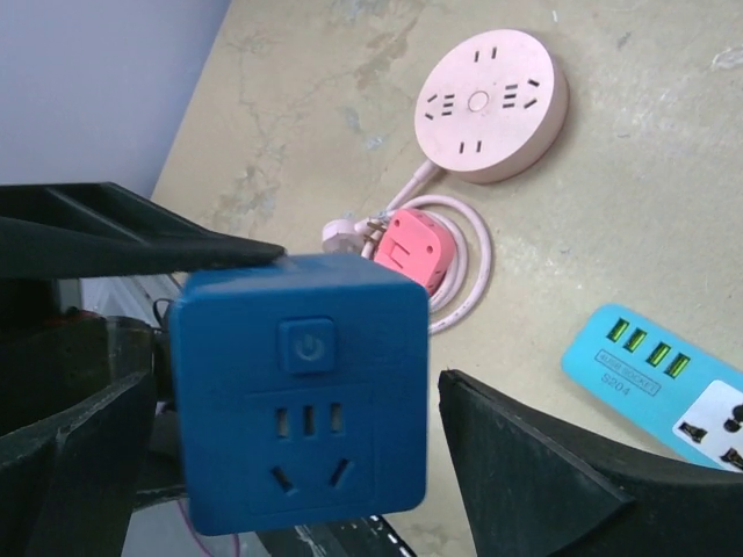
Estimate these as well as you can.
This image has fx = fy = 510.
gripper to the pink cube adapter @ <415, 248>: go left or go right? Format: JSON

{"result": "right"}

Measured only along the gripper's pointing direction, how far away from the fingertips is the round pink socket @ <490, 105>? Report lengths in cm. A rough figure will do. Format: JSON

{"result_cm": 24}

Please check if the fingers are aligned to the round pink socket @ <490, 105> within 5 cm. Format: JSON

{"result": false}

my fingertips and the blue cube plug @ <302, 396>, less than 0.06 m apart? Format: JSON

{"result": true}

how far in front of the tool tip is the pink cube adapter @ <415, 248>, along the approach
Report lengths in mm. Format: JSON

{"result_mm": 188}

